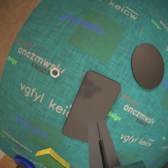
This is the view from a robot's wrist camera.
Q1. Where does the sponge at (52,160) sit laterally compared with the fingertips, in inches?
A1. 3.7 inches left.

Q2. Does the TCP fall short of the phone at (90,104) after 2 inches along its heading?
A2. Yes

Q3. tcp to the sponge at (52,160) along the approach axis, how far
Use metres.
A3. About 0.046 metres.

